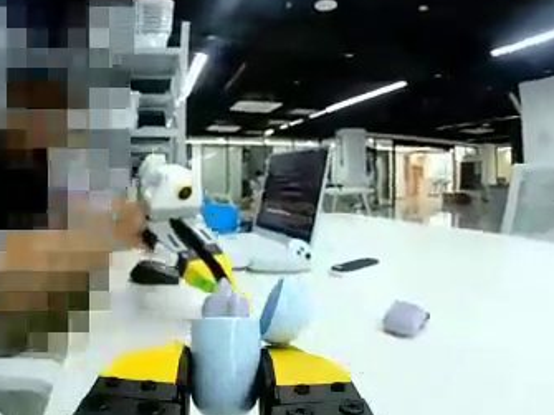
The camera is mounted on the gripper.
The z-distance from the camera to the phone seen at 353,265 is 0.69 m.
Between the laptop seen at 291,202 and the light blue earbud case seen at 224,361, the distance is 0.77 m.
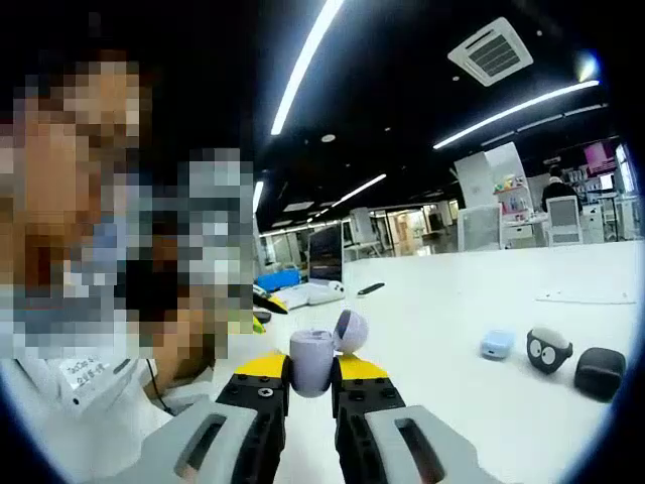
The z-distance from the camera to the open purple earbud case seen at 318,355 is 0.10 m.
Between the point at 316,157 and the open purple earbud case seen at 318,355, the distance is 4.05 m.
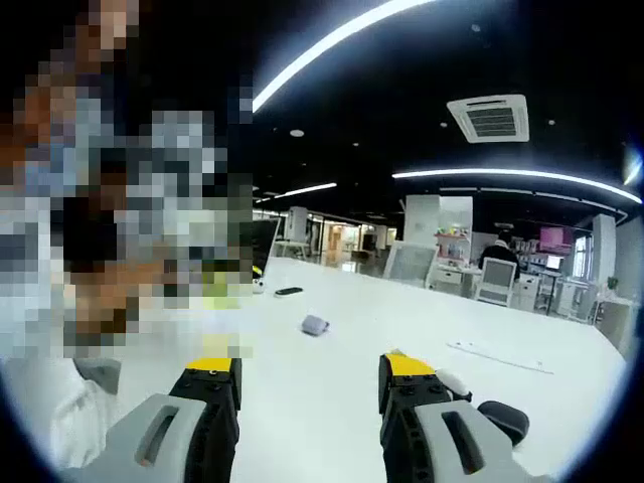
The z-distance from the camera to the point at 448,364 is 0.30 m.
Between the point at 448,364 and the point at 372,233, the distance is 5.12 m.
